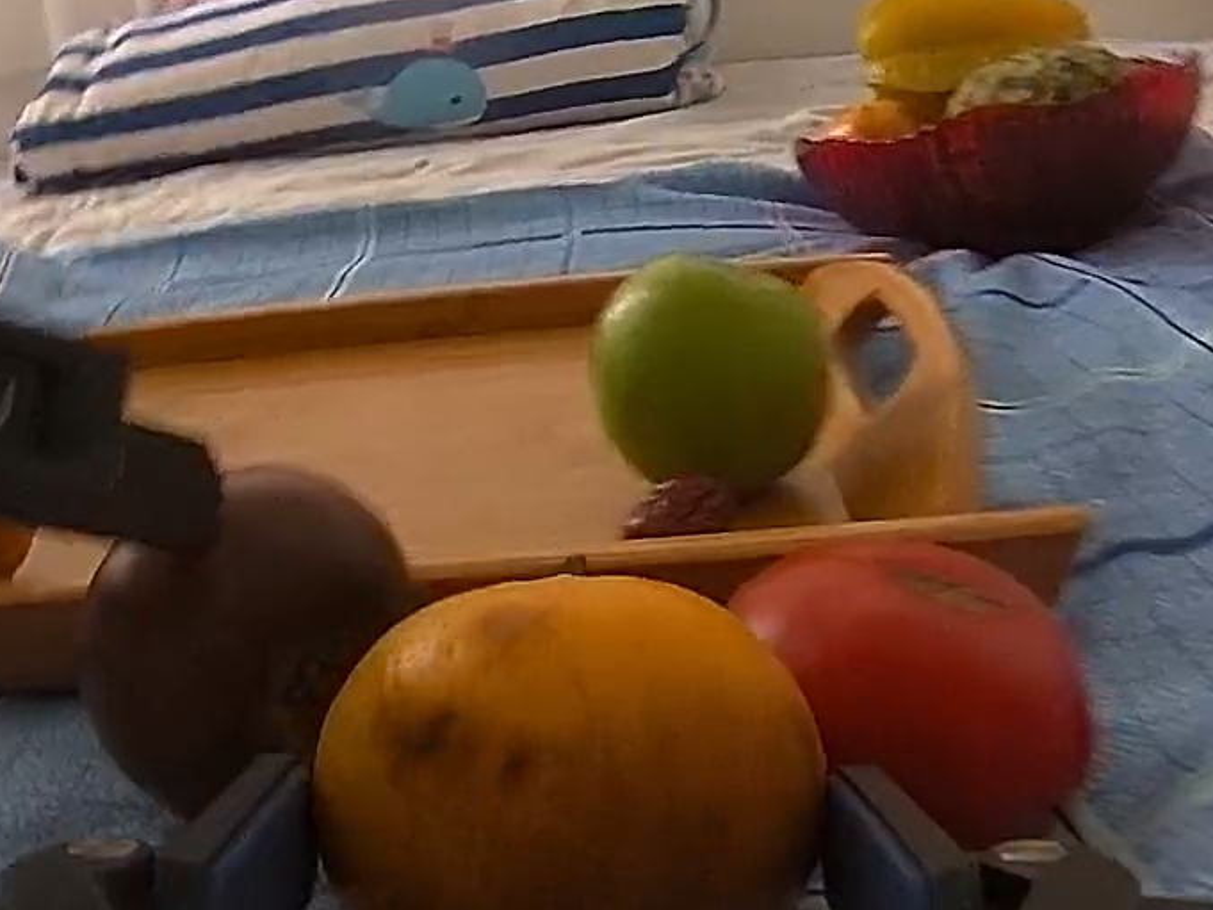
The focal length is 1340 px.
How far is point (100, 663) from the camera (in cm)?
21.6
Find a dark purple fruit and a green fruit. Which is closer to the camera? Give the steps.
Dark purple fruit: pixel (214, 659), depth ≈ 20.9 cm
Green fruit: pixel (709, 362), depth ≈ 30.7 cm
Comparison: 20.9 < 30.7
Closer: dark purple fruit
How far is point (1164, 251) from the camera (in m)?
0.54
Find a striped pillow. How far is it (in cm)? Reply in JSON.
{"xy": [373, 56], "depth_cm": 121.4}
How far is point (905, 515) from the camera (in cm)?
28.6
